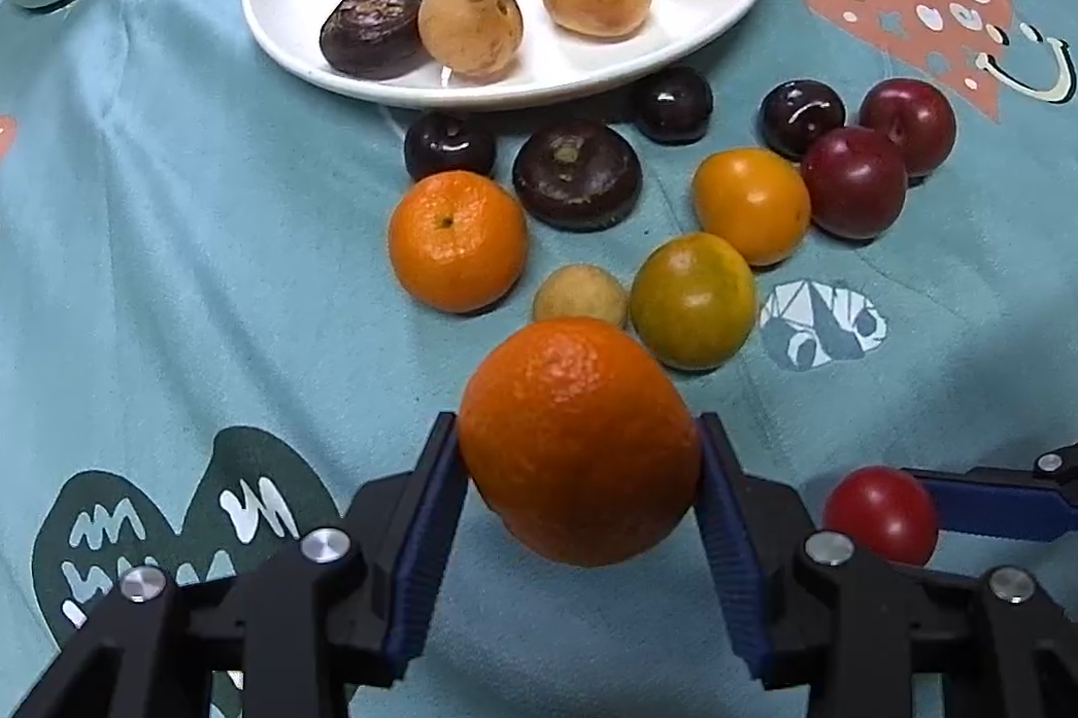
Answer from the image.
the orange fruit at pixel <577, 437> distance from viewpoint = 97mm
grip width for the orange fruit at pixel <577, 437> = 38mm
